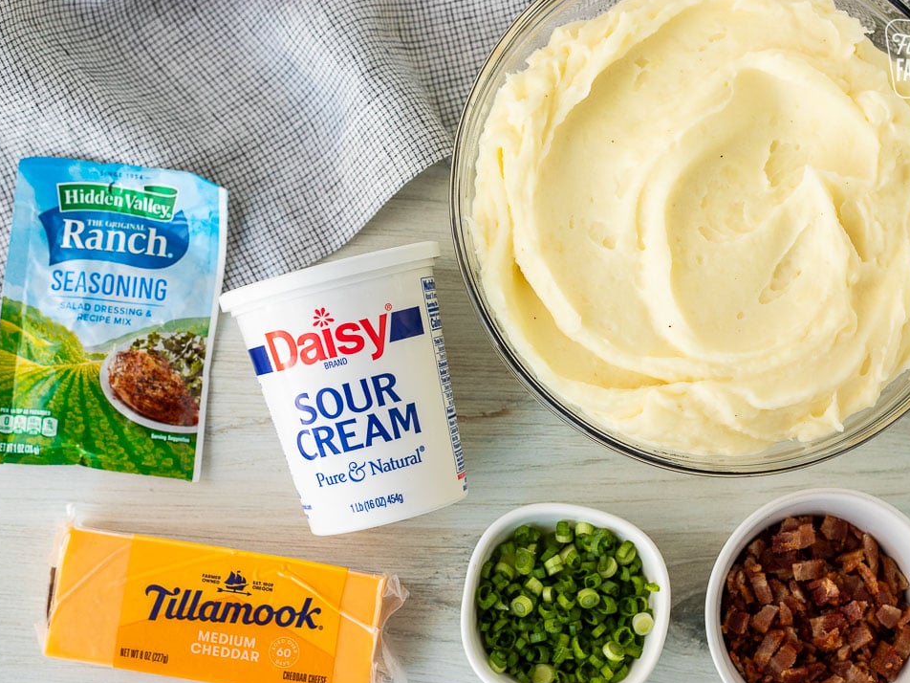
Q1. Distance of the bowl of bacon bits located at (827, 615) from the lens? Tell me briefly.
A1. Somewhere near 53.9cm.

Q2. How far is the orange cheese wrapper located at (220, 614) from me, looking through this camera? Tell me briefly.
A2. 55.3cm, roughly.

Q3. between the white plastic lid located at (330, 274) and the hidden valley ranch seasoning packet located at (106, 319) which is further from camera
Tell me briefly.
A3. The hidden valley ranch seasoning packet is deeper.

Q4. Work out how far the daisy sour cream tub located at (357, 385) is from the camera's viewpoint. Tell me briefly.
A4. Roughly 50.8cm.

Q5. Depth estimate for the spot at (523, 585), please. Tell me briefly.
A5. The camera is 54.9cm from the spot at (523, 585).

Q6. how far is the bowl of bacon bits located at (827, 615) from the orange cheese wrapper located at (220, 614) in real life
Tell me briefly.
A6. Close to 27.1cm.

